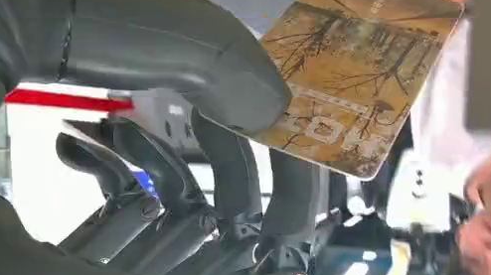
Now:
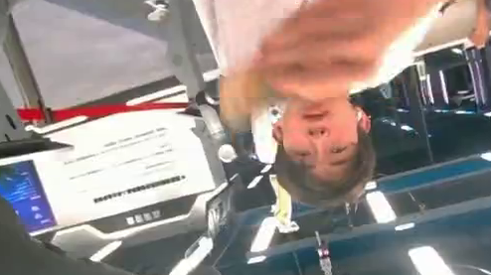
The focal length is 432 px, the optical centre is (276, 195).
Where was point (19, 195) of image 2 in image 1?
hidden
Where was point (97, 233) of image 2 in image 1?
hidden
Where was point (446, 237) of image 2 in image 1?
out of view
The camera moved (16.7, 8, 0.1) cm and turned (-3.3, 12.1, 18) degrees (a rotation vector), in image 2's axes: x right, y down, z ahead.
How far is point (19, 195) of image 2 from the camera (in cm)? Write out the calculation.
Match in image 1: hidden, so can't triangulate
Depth ≈ 684.2 cm
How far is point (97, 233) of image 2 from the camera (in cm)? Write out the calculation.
Match in image 1: hidden, so can't triangulate
Depth ≈ 706.0 cm
